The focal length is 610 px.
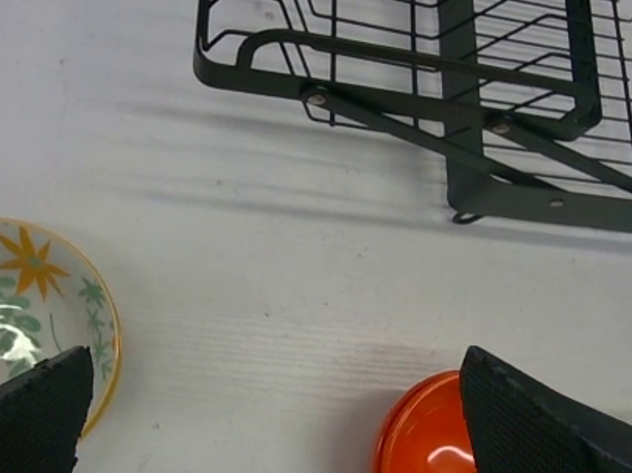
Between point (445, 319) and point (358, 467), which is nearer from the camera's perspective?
point (358, 467)

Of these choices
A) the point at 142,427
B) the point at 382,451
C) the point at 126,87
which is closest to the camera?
the point at 382,451

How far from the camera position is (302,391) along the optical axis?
1.182 feet

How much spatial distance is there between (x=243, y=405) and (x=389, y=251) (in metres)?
0.14

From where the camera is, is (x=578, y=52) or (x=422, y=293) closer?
(x=578, y=52)

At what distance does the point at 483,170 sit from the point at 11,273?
262 millimetres

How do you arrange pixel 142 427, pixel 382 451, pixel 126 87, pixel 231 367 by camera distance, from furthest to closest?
1. pixel 126 87
2. pixel 231 367
3. pixel 142 427
4. pixel 382 451

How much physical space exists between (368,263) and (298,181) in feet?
0.23

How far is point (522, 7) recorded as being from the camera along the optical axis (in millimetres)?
481

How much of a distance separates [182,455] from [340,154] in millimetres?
216

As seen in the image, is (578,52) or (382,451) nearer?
(382,451)

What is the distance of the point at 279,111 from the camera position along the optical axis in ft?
1.35

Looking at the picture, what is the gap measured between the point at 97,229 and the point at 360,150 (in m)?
0.18

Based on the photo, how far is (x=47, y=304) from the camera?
1.030 feet

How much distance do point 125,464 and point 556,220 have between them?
1.008 feet

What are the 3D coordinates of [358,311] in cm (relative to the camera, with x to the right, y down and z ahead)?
(2.7, 4.8, 38.5)

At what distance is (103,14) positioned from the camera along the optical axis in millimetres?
401

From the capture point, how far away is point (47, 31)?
38.8cm

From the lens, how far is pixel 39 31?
38.7 centimetres

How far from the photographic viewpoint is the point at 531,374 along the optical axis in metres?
0.40

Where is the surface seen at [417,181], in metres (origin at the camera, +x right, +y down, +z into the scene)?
(0.070, -0.037, 0.423)

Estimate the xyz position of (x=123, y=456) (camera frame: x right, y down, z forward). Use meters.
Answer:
(-0.107, 0.122, 0.325)

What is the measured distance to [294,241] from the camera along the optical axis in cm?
38.8
